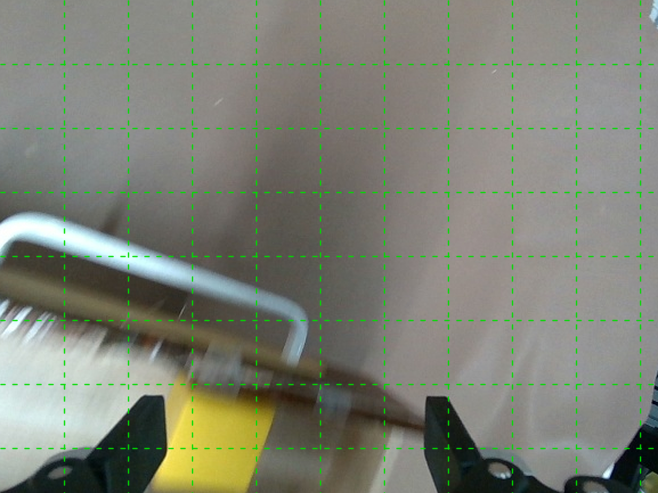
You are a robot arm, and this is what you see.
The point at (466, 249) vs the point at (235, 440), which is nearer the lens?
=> point at (235, 440)
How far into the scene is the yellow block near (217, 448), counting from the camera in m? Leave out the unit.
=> 0.248
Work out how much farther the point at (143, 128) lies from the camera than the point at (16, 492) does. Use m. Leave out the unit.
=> 0.252
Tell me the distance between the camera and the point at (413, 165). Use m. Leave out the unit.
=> 0.453
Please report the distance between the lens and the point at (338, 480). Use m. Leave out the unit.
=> 0.323
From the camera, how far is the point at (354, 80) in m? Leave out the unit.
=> 0.418
